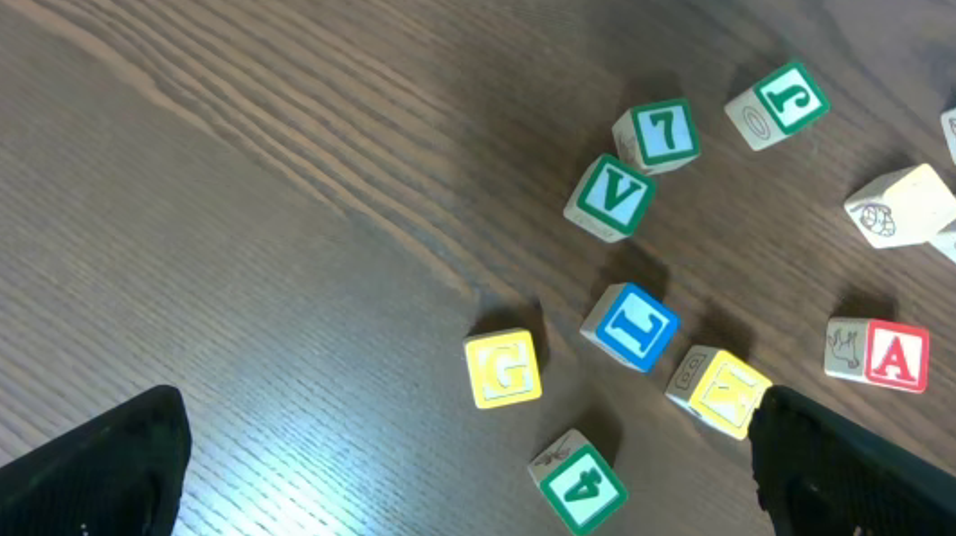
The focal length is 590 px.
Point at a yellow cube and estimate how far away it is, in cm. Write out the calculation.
Location: (499, 351)
Endpoints: (496, 334), (510, 403)
Apparent size = √((510 - 496)² + (403 - 334)²) = 70 px
Physical size ≈ 3.1 cm
Depth = focal length · physical size / apparent size = 590 · 3.1 / 70 = 26.1 cm
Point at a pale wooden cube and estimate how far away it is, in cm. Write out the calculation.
Location: (902, 207)
Endpoints: (881, 178), (927, 240)
Apparent size = √((927 - 881)² + (240 - 178)²) = 77 px
Physical size ≈ 3.6 cm
Depth = focal length · physical size / apparent size = 590 · 3.6 / 77 = 27.6 cm
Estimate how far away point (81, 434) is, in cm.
7.4
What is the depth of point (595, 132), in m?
0.311
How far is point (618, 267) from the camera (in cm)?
30.1
